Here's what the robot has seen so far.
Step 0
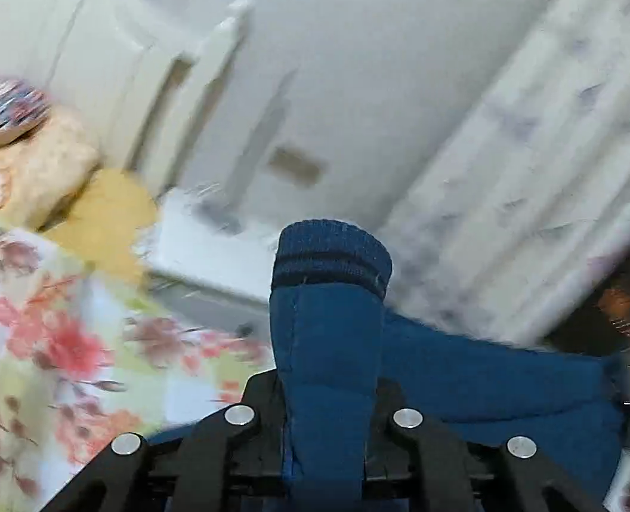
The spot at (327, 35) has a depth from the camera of 911 millimetres.
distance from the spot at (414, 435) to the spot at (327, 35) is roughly 1066 millimetres
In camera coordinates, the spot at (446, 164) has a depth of 946 millimetres.
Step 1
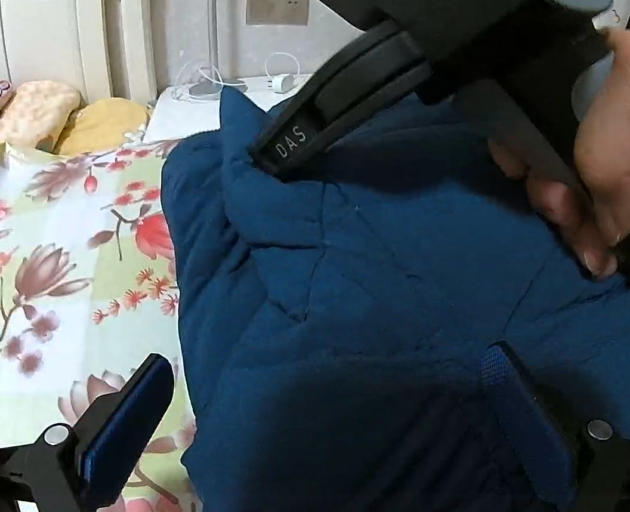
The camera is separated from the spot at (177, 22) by 790 millimetres.
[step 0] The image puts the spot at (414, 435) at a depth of 74 millimetres.
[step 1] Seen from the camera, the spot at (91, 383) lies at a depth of 150 millimetres.
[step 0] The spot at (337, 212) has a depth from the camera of 1250 millimetres.
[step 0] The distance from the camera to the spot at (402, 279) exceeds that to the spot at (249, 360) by 592 millimetres.
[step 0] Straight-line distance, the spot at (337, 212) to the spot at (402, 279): 357 millimetres.
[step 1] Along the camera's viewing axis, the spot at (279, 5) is 837 millimetres out.
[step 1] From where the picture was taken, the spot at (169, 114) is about 761 millimetres away.
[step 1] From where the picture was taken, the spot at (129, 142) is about 671 millimetres away.
